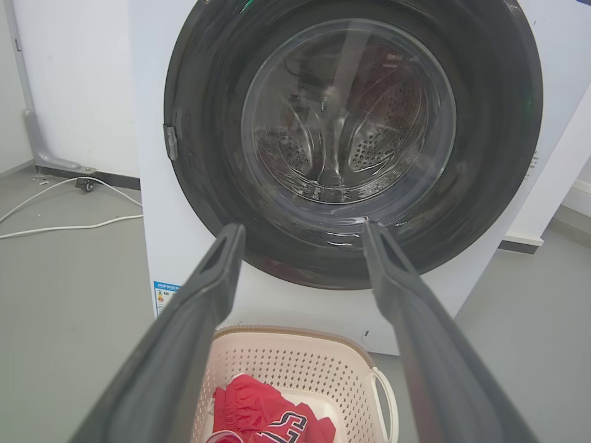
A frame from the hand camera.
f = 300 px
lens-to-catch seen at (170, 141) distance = 16.1 inches.
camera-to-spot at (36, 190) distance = 42.2 inches.
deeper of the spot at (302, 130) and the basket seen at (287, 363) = The basket seen at (287, 363).
